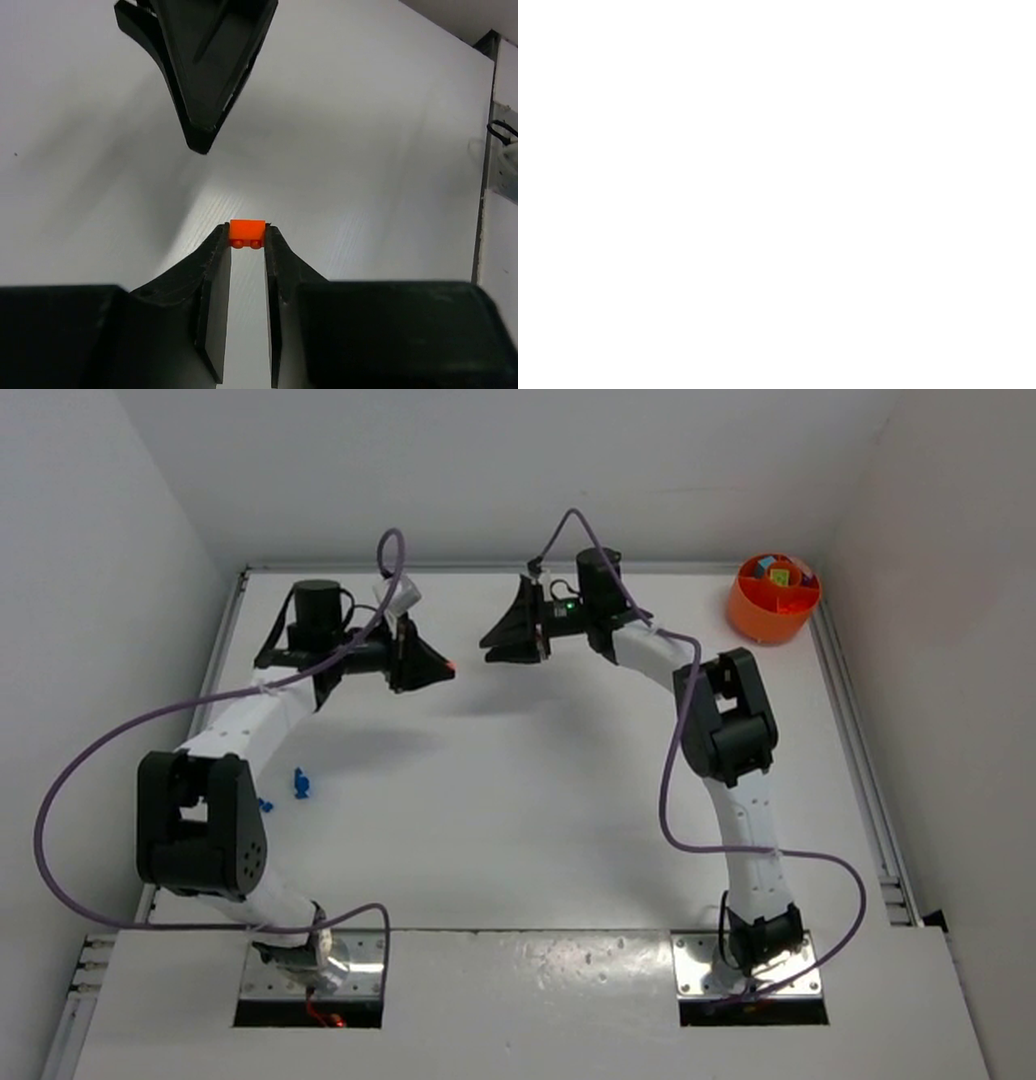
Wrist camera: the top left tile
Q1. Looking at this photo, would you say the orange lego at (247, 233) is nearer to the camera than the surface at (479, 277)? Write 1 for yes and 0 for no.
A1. 1

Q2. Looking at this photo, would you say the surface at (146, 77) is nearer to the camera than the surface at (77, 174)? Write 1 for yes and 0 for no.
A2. 0

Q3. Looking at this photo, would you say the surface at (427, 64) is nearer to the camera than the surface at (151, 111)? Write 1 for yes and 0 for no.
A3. 0

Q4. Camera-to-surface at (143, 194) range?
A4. Approximately 0.338 meters.

